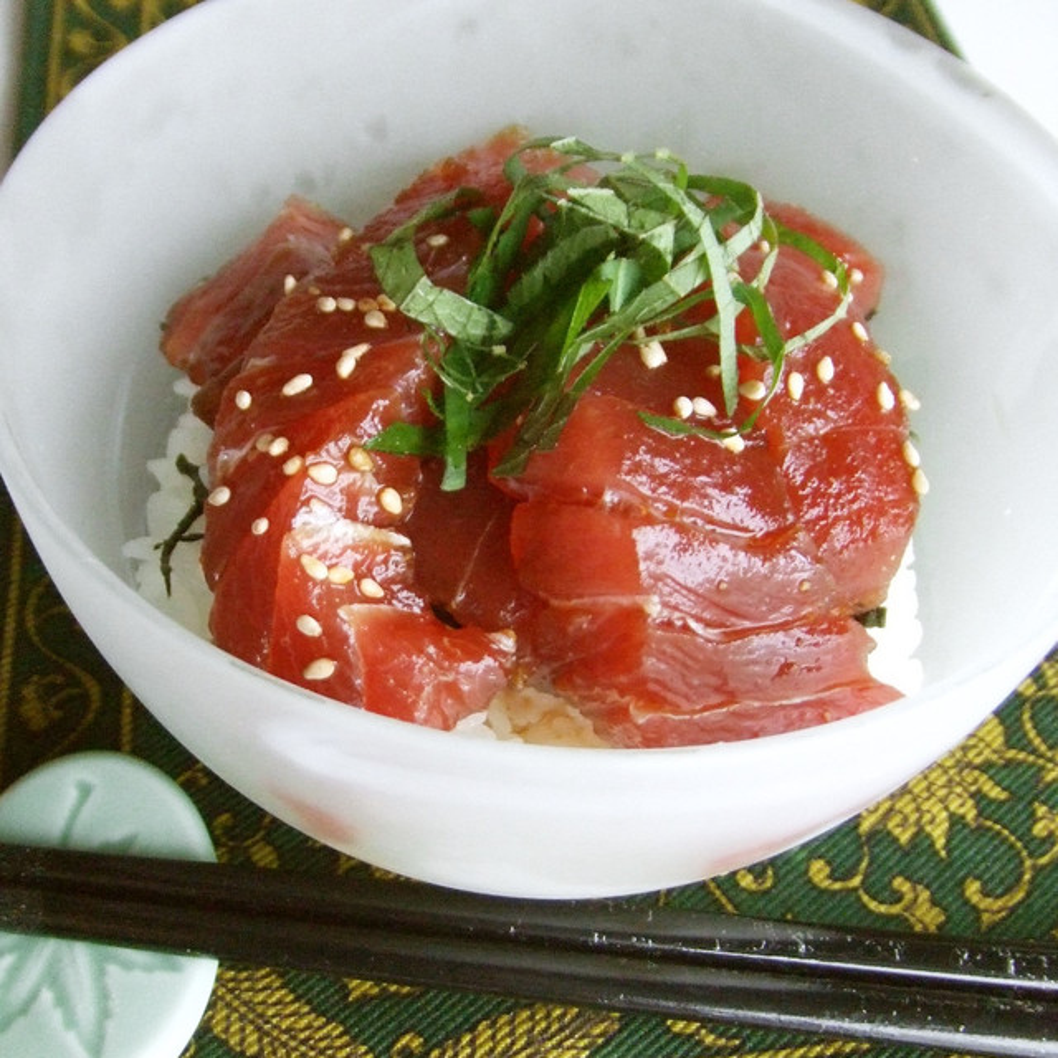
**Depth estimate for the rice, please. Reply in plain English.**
I'd estimate 21.9 cm.

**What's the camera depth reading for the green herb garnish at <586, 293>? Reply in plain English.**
It's roughly 19.7 cm from the lens.

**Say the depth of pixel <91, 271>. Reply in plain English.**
22.9 cm, roughly.

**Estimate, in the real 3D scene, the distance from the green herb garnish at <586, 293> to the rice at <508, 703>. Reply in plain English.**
I'd say 5.4 cm.

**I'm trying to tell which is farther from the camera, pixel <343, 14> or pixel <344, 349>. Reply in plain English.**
pixel <343, 14>

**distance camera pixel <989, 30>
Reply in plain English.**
Close to 28.5 cm.

